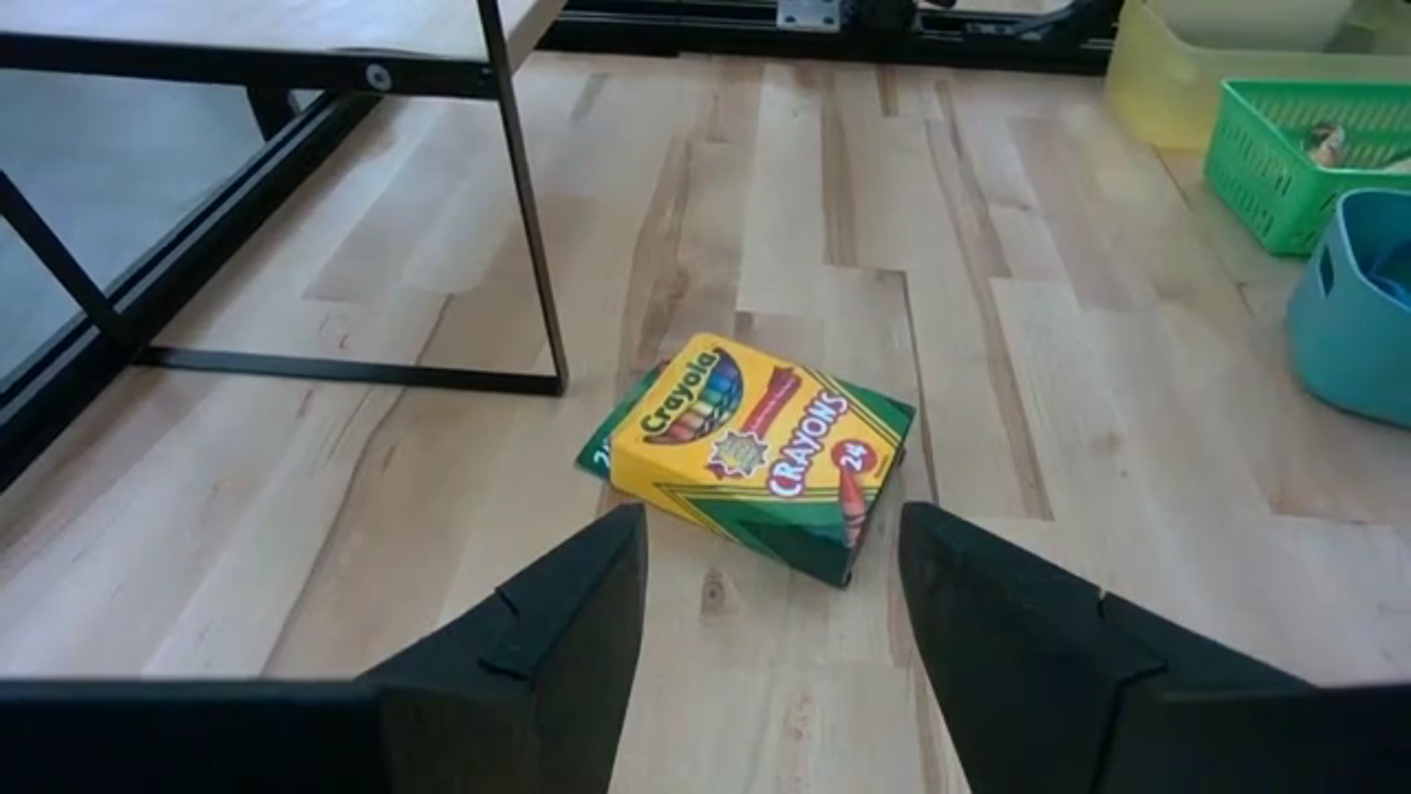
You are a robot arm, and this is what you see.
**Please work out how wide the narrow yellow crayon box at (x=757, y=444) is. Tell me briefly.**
The narrow yellow crayon box at (x=757, y=444) is approximately 9.7 centimetres in width.

